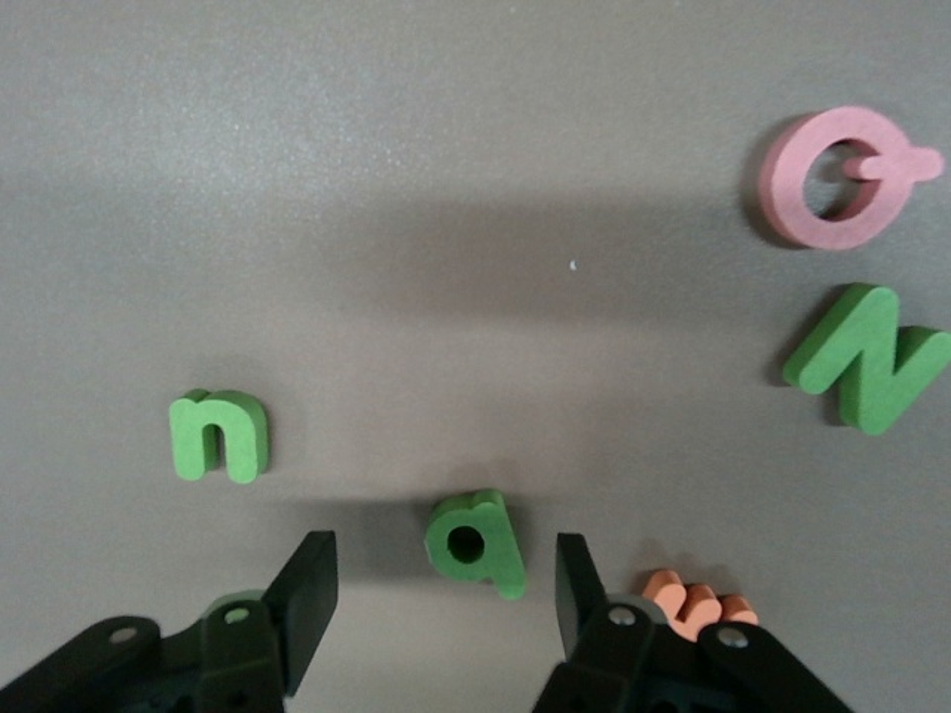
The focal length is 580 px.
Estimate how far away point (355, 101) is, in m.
0.14
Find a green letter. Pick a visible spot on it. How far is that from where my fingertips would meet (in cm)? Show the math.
Where the fingertips would meet: pixel (444, 580), depth ≈ 16.4 cm
Green letter: pixel (196, 416), depth ≈ 15.2 cm
Forward = object depth - fingertip depth = 15.2 - 16.4 = -1.2 cm
Right of the fingertips ≈ -6.5 cm
Down from the fingertips ≈ -4.8 cm
Distance = √(forward² + right² + down²) = √((-1.2)² + (-6.5)² + (-4.8)²) = 8.2 cm
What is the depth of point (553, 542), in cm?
17.0
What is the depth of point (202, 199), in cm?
14.4
